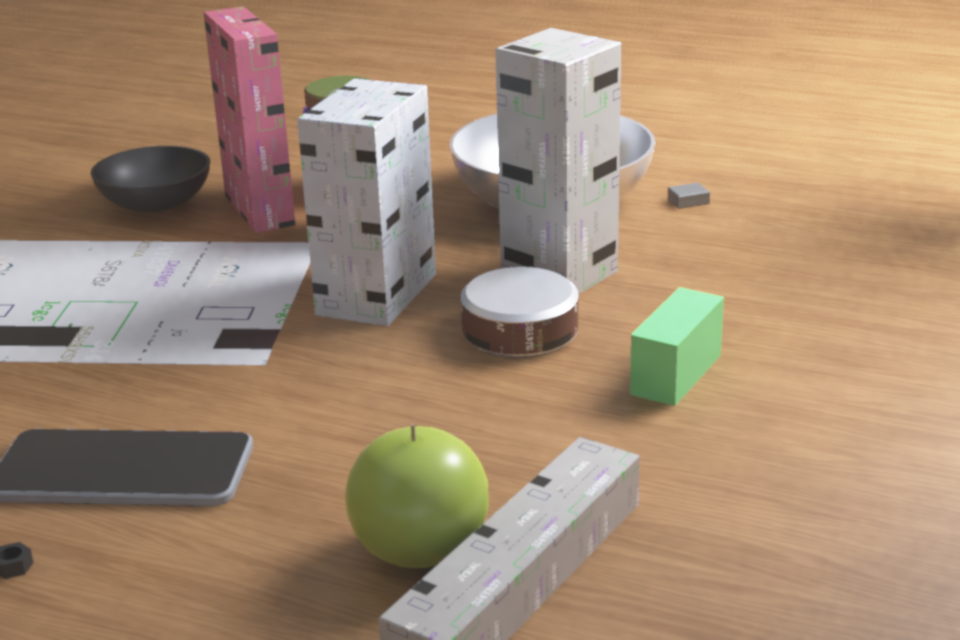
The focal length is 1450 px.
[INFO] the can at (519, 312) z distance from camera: 101.4 cm
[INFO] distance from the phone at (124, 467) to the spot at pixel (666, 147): 68.2 cm
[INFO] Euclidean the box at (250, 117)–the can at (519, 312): 32.3 cm
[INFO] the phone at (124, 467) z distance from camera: 90.2 cm
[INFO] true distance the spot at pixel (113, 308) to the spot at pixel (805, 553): 57.2 cm
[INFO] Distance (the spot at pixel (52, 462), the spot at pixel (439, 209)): 46.9 cm
